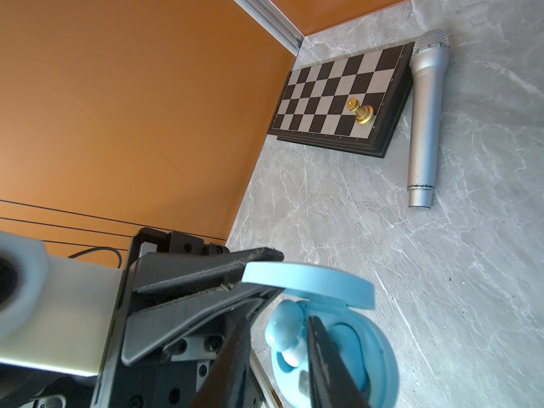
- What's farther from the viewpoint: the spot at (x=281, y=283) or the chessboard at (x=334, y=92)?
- the chessboard at (x=334, y=92)
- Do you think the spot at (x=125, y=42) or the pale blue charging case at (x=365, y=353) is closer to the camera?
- the pale blue charging case at (x=365, y=353)
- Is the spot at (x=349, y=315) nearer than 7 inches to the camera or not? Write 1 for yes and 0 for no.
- 1
